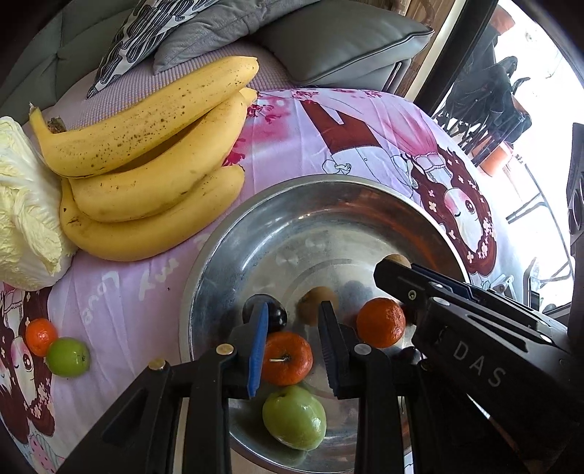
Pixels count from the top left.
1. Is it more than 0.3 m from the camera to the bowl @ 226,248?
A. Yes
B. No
B.
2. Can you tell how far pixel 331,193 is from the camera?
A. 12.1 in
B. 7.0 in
B.
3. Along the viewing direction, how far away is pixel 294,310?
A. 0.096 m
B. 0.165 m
B.
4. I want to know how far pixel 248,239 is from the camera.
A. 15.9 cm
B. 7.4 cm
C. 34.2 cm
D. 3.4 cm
A.
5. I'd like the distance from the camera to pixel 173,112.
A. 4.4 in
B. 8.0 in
A.
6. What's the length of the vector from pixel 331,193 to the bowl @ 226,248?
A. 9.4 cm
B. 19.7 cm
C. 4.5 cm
A.
